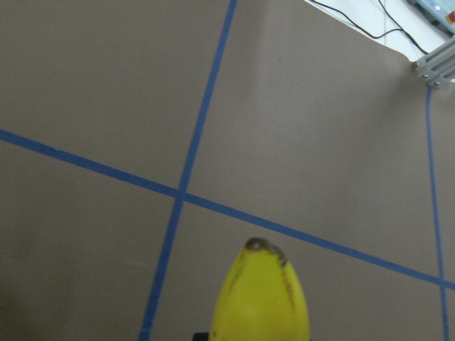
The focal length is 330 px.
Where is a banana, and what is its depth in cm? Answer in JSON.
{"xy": [261, 305], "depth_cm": 14.2}
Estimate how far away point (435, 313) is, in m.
0.412
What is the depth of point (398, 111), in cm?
52.4
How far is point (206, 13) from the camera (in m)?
0.466
